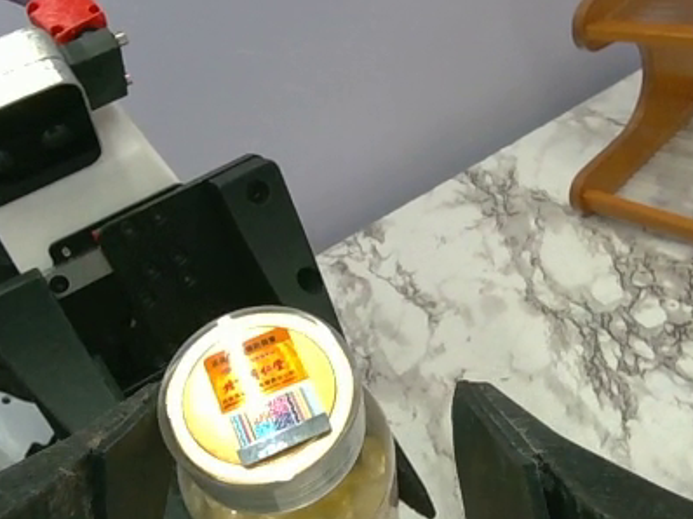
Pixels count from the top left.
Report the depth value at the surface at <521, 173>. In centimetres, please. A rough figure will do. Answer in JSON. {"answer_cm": 70}
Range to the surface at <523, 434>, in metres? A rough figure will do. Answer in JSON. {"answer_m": 0.11}
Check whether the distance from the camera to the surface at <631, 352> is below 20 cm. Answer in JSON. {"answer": false}
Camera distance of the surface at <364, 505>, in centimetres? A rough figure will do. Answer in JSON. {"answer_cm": 15}
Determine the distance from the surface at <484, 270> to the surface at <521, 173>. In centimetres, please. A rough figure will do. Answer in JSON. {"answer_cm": 14}
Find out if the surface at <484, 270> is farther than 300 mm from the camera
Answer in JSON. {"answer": true}
